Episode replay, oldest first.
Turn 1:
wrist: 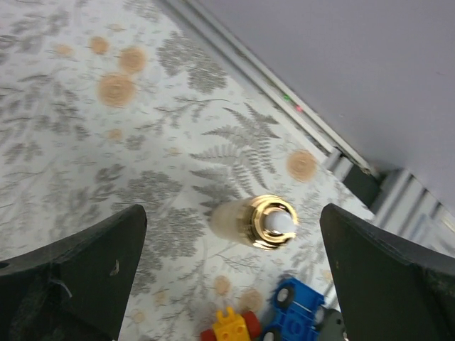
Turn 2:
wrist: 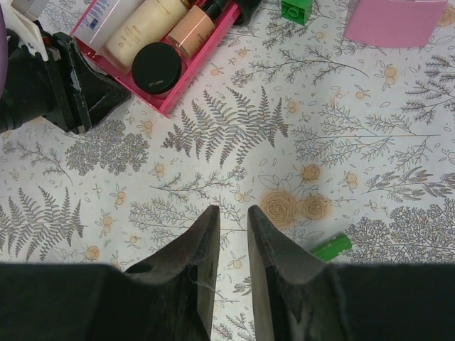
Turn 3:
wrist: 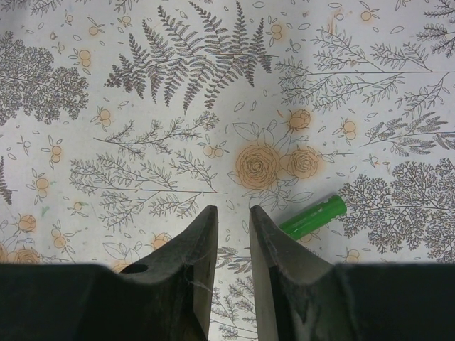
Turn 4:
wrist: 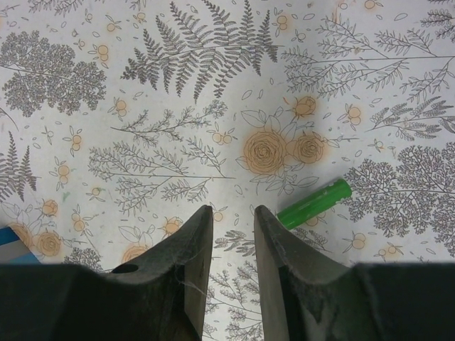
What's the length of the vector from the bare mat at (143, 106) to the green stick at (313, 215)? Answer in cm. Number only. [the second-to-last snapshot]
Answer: 18.5
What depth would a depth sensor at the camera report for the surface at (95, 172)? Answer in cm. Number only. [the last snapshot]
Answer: 32.4
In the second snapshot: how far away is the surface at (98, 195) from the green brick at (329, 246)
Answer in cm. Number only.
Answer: 28.9
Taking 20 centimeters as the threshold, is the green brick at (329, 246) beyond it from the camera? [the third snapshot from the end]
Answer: yes
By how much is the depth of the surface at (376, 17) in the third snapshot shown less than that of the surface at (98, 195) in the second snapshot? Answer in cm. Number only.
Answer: 13.4
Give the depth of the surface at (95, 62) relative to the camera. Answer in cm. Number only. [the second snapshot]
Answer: 40.9
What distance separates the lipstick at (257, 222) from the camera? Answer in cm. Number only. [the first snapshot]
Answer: 20.8
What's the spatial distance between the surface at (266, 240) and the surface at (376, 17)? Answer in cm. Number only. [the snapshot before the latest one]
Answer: 25.8
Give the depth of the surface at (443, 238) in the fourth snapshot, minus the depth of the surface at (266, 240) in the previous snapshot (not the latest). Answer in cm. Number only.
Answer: 17.1
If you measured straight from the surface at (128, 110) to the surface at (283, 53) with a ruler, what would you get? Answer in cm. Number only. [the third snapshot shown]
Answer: 15.3
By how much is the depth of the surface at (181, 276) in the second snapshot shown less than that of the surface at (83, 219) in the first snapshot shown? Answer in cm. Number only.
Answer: 25.5
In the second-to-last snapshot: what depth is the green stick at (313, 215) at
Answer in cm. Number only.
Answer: 26.4
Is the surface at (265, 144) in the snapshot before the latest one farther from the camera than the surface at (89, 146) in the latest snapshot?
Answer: no
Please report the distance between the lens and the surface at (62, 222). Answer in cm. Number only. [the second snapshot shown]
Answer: 40.4
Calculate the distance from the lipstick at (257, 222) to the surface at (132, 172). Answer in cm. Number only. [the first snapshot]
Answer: 18.3
